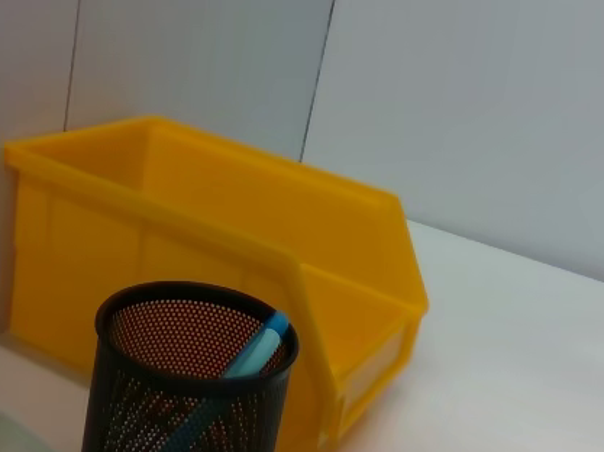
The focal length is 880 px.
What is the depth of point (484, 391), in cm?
57.5
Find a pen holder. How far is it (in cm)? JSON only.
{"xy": [171, 336], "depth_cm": 39.5}
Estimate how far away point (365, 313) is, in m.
0.54
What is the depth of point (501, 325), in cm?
68.4
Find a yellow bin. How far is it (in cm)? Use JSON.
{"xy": [126, 203], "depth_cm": 45.2}
